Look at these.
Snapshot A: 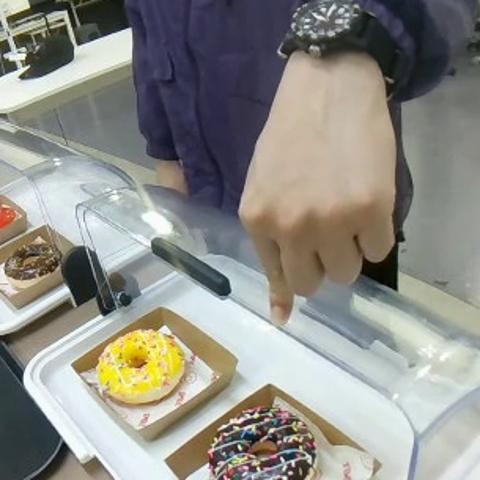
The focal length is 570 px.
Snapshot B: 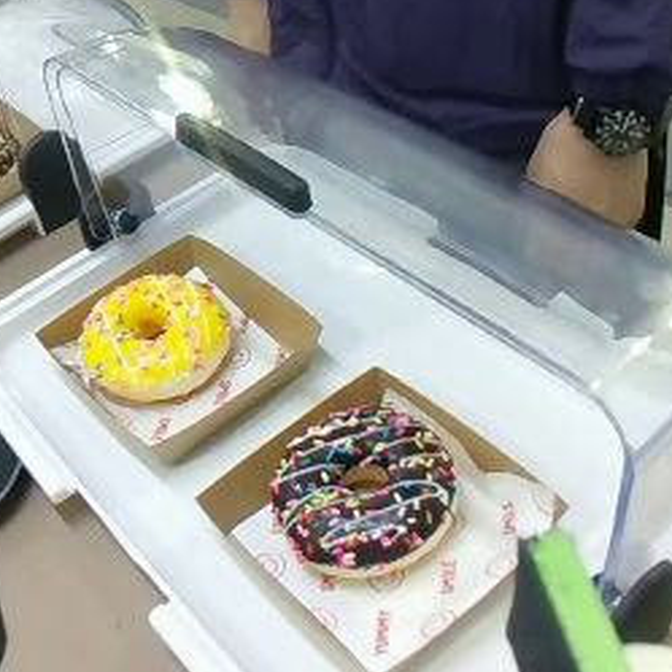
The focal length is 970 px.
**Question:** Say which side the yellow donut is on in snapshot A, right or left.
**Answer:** Left

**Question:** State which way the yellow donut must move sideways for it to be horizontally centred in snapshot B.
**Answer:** Right

